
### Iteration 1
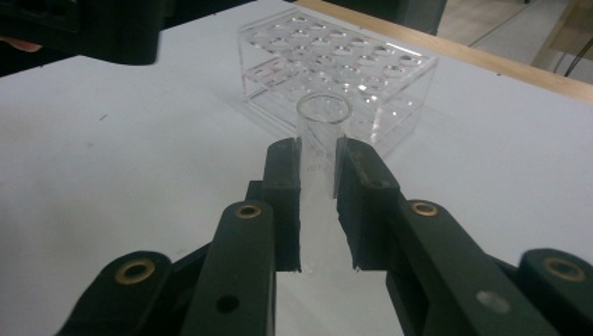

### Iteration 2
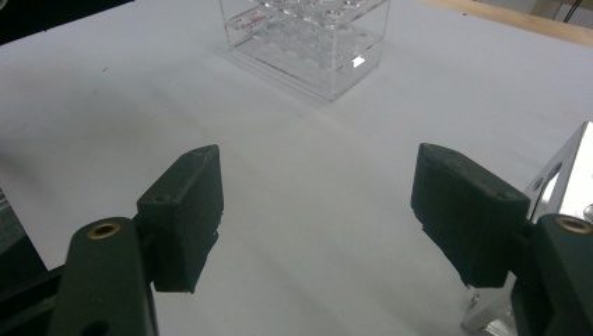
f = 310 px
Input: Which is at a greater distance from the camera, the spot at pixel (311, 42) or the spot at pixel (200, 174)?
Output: the spot at pixel (311, 42)
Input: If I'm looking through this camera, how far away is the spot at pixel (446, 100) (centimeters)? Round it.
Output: ~28 cm
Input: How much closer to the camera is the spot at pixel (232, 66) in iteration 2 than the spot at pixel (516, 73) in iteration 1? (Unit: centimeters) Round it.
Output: 7 cm
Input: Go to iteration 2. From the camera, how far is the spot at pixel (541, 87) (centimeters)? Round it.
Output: ~29 cm
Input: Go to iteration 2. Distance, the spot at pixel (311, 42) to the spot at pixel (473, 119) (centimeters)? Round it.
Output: ~16 cm
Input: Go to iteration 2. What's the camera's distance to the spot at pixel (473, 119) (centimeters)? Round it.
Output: ~26 cm
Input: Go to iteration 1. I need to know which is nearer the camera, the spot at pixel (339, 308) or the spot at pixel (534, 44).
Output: the spot at pixel (339, 308)
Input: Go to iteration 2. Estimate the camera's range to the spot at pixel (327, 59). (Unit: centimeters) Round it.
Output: ~26 cm
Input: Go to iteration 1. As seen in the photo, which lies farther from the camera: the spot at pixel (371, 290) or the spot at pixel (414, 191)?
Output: the spot at pixel (414, 191)
